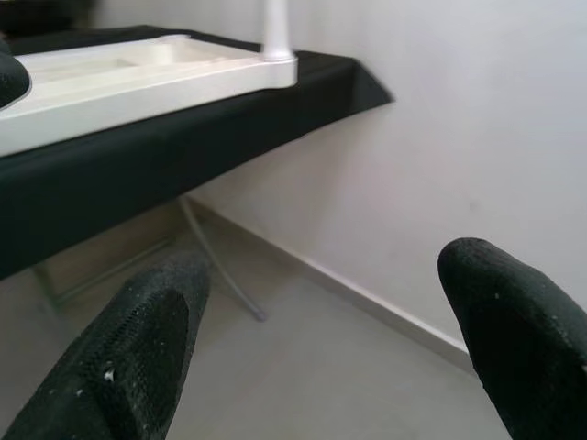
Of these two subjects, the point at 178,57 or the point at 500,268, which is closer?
the point at 500,268

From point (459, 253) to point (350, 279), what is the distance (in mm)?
1015

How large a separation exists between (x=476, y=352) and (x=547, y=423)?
0.021 meters

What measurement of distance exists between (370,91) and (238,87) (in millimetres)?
298

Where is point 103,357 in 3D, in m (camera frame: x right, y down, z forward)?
(-0.031, 0.023, 0.060)

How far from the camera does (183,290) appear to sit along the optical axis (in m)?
0.082

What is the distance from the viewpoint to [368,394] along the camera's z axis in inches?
34.51

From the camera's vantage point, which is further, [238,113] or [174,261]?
[238,113]

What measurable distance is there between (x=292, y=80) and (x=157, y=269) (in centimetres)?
56.2

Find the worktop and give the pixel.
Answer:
(183,148)

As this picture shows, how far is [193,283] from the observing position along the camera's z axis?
0.088 m

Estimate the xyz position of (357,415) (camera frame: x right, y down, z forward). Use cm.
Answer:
(14.2, 45.0, 83.8)

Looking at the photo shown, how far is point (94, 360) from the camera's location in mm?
60

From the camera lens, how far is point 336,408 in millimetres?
853

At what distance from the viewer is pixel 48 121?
0.407 meters

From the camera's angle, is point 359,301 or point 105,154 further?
point 359,301

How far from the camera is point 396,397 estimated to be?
869 mm

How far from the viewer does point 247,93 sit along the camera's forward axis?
565mm
